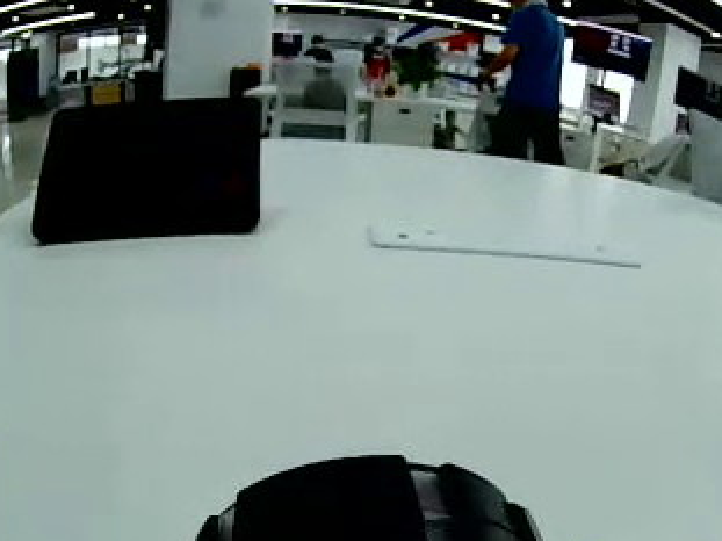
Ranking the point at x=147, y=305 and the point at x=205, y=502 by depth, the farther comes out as the point at x=147, y=305.
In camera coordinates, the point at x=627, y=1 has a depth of 497 centimeters.
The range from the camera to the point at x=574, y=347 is 30 centimeters.
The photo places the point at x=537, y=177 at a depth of 86 centimeters.
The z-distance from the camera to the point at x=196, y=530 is 16 centimeters.
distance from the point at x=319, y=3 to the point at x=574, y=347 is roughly 636 centimeters
